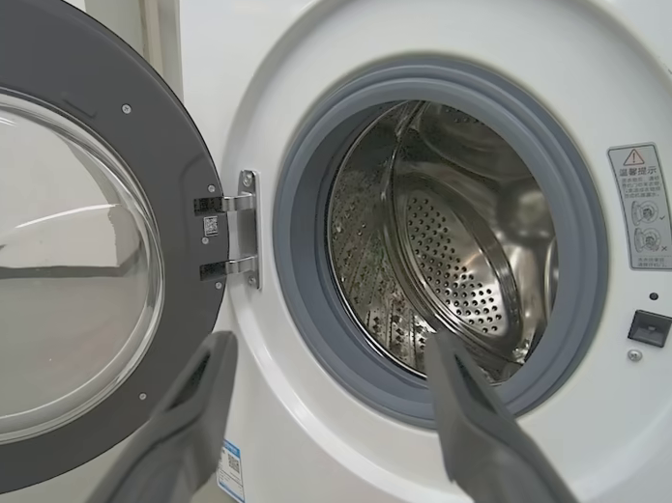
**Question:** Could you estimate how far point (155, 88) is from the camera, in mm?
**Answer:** 464 millimetres.

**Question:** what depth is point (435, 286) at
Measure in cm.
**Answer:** 87.1 centimetres.

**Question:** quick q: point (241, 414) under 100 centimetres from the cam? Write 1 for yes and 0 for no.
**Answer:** 1

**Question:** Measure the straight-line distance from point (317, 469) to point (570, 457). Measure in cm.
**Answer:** 30.1 centimetres.

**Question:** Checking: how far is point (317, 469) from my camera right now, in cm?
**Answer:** 56.2 centimetres.

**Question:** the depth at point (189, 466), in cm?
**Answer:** 7.4 centimetres.

